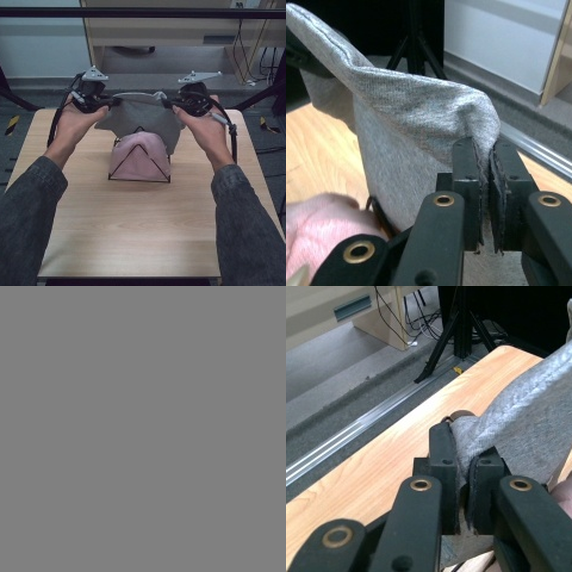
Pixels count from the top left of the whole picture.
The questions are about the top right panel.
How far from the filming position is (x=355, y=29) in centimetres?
146.5

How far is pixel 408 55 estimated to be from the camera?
1.56 meters

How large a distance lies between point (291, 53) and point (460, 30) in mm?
1607

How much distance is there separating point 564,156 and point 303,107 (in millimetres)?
1084

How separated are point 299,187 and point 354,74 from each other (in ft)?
1.19

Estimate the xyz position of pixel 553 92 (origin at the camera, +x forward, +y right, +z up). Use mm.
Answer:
(1449, 735, 299)

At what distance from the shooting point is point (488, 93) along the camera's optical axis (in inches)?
61.39

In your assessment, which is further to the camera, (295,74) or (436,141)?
(295,74)

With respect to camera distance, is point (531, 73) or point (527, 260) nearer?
point (527, 260)

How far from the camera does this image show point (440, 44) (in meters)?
1.49

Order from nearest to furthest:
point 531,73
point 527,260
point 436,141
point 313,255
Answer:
point 527,260 → point 436,141 → point 313,255 → point 531,73

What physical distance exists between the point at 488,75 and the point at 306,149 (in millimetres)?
1357

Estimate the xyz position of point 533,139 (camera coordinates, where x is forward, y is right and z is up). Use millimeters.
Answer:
(1250, 525, 15)

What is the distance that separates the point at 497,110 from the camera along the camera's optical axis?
143.6 centimetres

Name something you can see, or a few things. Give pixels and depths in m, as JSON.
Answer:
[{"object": "grey cloth", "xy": [403, 112], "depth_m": 0.105}]

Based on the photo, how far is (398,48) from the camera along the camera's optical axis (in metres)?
1.51

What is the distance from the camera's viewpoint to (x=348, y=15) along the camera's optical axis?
1399 millimetres

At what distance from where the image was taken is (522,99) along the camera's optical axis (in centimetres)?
148.7
